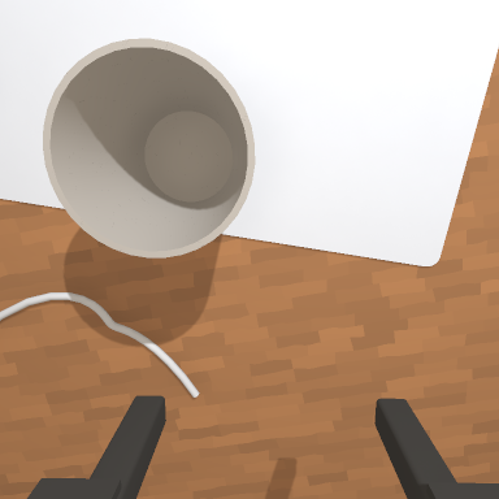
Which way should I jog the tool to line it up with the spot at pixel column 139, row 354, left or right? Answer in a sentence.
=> The spot at pixel column 139, row 354 is positioned to the gripper's left.
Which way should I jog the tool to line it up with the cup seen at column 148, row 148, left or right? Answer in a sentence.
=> The cup seen at column 148, row 148 is positioned to the gripper's left.
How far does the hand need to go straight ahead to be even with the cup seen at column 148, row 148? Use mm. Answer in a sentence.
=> In the pointing direction, the distance still to close between the jaws and the cup seen at column 148, row 148 is 103 millimetres.
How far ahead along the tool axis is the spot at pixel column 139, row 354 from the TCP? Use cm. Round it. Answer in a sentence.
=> The axial distance from the jaws to the spot at pixel column 139, row 354 is 11 centimetres.
